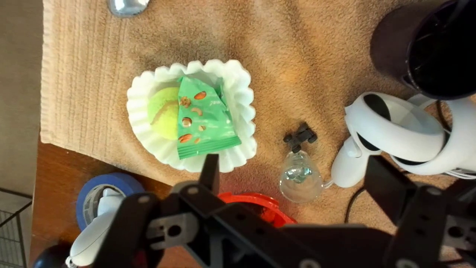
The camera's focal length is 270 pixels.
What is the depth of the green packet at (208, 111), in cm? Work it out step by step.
Real size: about 5.9 cm
Edge pixels: (178, 118), (227, 108)
Size in the image = sqrt((227 - 178)^2 + (118 - 108)^2) = 50 px
Depth = focal length * real size / size in the image = 270 * 5.9 / 50 = 31.9 cm
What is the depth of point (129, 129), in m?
0.39
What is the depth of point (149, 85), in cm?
31.3
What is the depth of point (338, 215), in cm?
39.5
